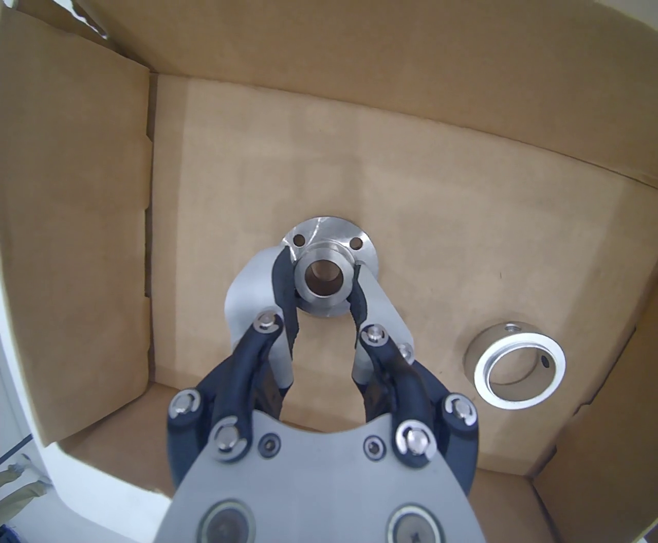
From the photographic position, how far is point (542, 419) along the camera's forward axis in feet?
0.476

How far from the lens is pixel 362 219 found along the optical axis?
0.424 ft

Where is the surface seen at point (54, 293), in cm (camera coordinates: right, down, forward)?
(-12.4, 0.9, 10.6)

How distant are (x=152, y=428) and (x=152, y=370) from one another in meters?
0.039

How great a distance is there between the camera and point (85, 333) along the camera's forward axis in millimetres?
123

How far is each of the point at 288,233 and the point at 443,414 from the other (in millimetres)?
101

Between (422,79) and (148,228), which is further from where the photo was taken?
(148,228)

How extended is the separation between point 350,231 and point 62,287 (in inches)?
5.59

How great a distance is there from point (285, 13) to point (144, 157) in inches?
3.91

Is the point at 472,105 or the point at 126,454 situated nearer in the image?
the point at 472,105

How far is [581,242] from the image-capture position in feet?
0.384

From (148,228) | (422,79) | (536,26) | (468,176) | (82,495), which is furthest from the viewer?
(82,495)

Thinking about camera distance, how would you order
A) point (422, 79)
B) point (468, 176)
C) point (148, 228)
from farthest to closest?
point (148, 228) → point (468, 176) → point (422, 79)

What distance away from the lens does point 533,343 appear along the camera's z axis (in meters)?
0.122

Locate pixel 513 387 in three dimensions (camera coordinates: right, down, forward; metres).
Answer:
(0.115, 0.067, 0.140)

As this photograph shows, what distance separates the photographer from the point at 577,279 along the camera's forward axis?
122mm

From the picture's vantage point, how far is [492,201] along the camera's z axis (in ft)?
0.392

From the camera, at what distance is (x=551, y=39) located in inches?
2.47

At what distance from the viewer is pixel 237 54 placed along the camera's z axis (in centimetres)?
10.0

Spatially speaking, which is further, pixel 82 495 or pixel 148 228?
pixel 82 495

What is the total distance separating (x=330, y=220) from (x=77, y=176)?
118 millimetres

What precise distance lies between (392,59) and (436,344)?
0.139 m

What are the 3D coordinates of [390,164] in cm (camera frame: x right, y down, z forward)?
(3.5, -5.5, 12.1)
